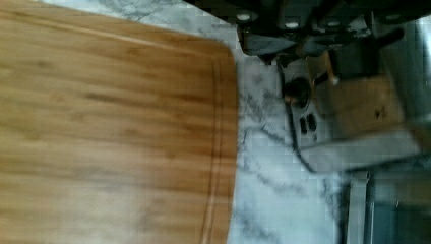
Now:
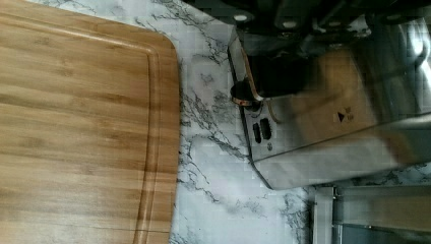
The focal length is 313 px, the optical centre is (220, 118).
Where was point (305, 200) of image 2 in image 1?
[341, 184]
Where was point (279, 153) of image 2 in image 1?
[322, 142]
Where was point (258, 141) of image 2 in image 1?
[304, 133]
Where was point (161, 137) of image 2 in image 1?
[223, 129]
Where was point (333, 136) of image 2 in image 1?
[371, 130]
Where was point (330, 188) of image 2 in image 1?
[364, 172]
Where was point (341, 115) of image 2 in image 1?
[377, 112]
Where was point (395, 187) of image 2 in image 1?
[420, 171]
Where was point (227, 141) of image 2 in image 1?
[274, 132]
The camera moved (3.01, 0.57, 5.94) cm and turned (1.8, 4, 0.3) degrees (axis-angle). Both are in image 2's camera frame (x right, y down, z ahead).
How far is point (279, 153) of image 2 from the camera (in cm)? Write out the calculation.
In image 1: (322, 142)
Lens distortion: small
Without the rotation = (322, 142) rotated by (-1.8, -4, -0.3) degrees = (299, 151)
Disparity in x = 299 − 279 = 20 px
Pixels from centre = 299 − 220 = 79 px
Depth = (focal length × move right − pixels from centre × move ahead) ÷ disparity = (313 × 3.01 − 79 × 5.94) ÷ 20 = (942.13 − 469.26) ÷ 20 = 472.87 ÷ 20 = 23.6 cm
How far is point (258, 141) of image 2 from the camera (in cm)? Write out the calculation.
In image 1: (304, 133)
Lens distortion: small
Without the rotation = (304, 133) rotated by (-1.8, -4, -0.3) degrees = (281, 142)
Disparity in x = 281 − 258 = 23 px
Pixels from centre = 281 − 220 = 61 px
Depth = (focal length × move right − pixels from centre × move ahead) ÷ disparity = (313 × 3.01 − 61 × 5.94) ÷ 23 = (942.13 − 362.34) ÷ 23 = 579.79 ÷ 23 = 25.2 cm
